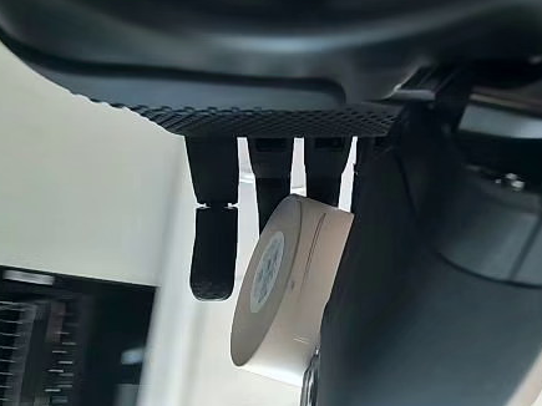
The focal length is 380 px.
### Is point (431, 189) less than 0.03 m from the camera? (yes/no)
no

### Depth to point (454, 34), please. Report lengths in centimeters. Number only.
4.8

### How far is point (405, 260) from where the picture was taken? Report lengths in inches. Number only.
2.3

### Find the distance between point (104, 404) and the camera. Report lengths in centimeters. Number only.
60.3

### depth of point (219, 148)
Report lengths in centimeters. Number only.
15.2

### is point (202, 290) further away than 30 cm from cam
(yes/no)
no

